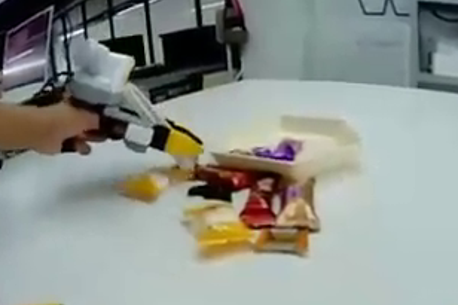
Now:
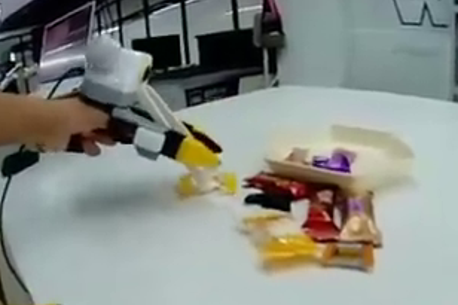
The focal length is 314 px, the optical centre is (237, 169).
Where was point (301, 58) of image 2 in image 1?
[264, 53]
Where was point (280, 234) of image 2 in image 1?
[214, 222]
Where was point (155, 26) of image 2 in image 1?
[119, 26]
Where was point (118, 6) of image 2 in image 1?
[82, 8]
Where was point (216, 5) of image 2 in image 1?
[179, 3]
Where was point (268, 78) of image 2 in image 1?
[232, 73]
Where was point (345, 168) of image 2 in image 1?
[289, 157]
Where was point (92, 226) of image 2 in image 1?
[47, 226]
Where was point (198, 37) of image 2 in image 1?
[162, 36]
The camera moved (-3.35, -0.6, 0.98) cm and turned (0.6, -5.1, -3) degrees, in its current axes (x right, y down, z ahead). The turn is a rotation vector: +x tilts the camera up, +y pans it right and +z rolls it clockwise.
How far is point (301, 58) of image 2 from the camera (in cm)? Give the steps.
Match in image 1: (264, 53)
Lens distortion: too large to triangulate
Depth by eye: about 249.9 cm
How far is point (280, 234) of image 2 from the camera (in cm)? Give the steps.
Match in image 1: (214, 222)
Lens distortion: small
Corrected for the turn = (214, 222) rotated by (-0.6, 5.1, 3) degrees = (239, 225)
Shift in x = 239 - 280 = -41 px
Pixels from centre = 239 - 237 = 2 px
Depth = (focal length * move right - pixels from centre * move ahead) / shift = (314 * (-3.35) - 2 * 0.98) / (-41) = (-1051.9 - 1.96) / (-41) = -1053.86 / (-41) = 25.7 cm
